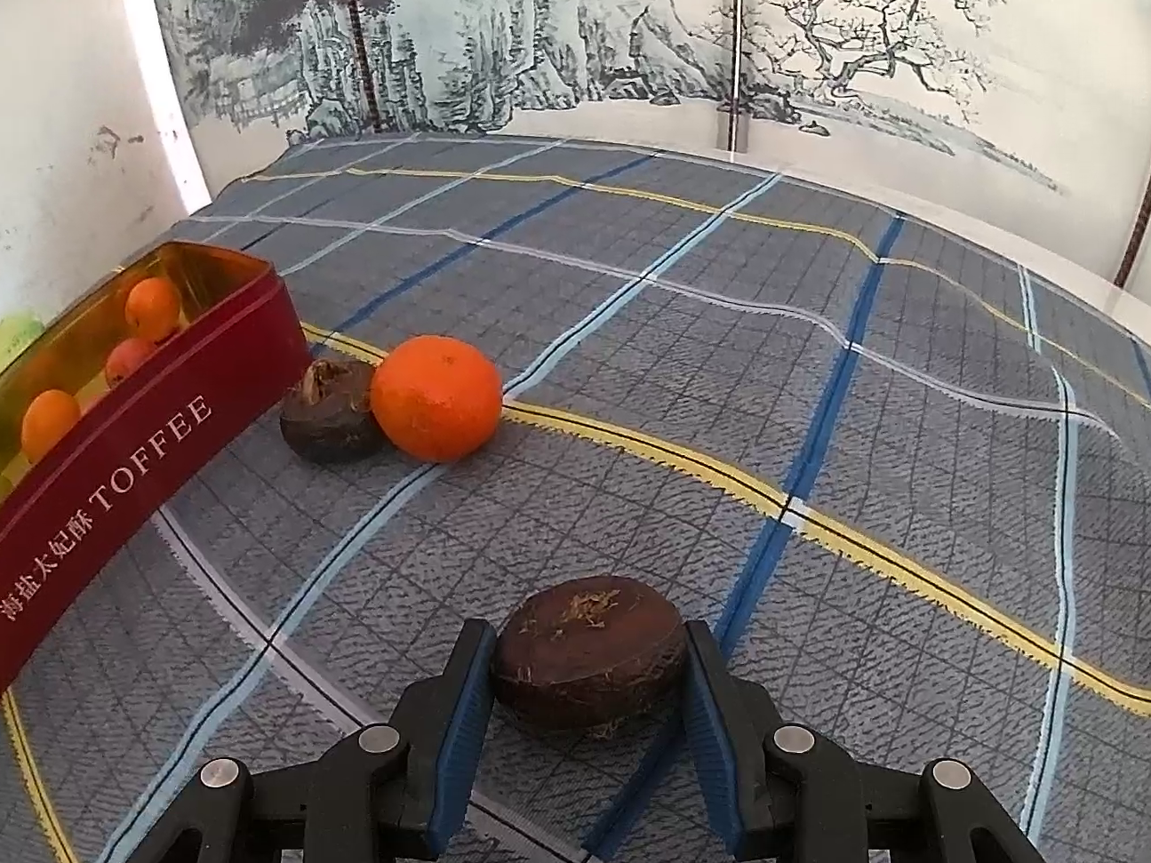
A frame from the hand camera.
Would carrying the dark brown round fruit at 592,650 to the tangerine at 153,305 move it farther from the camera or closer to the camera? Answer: farther
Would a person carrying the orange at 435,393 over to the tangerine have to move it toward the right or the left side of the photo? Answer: left
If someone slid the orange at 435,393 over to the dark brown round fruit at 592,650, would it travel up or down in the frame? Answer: down
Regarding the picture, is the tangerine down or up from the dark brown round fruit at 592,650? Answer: up
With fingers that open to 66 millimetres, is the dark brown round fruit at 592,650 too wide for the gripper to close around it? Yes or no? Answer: No
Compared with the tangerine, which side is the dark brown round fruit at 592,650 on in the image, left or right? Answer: right
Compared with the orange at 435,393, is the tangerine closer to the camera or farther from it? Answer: farther
